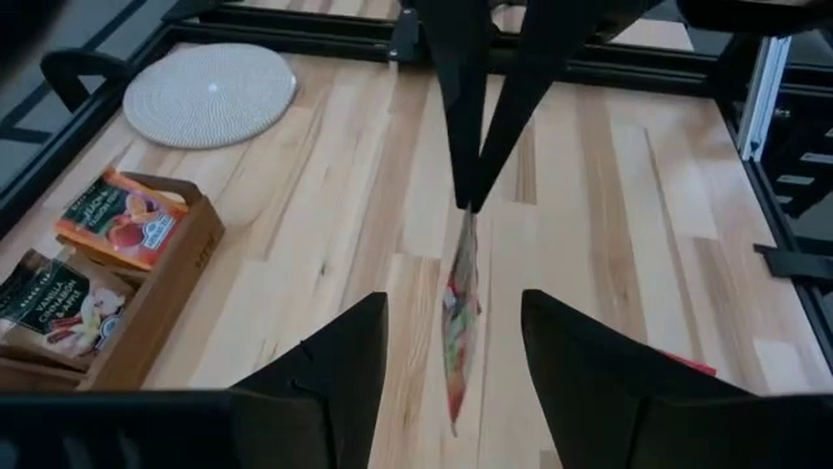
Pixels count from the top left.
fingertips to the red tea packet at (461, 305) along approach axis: 2.5 centimetres
